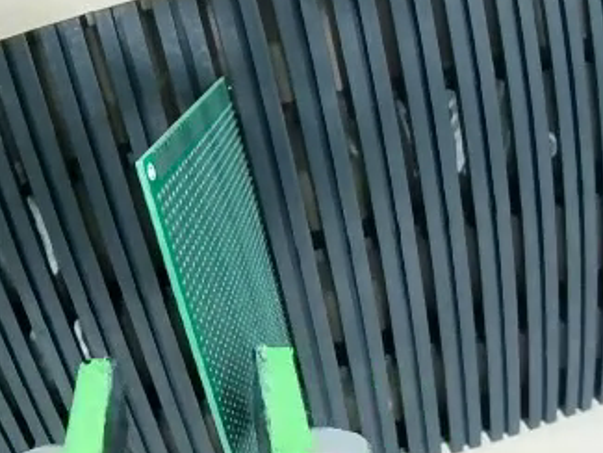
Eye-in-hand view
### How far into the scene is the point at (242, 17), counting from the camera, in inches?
Roughly 6.9 in.

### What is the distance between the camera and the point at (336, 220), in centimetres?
Its depth is about 20.1 cm.

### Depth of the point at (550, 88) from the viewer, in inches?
I'd estimate 7.8 in.

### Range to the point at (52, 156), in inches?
Roughly 7.1 in from the viewpoint.

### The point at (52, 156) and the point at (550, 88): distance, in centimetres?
About 15.2 cm apart.

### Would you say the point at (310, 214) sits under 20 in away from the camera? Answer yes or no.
yes

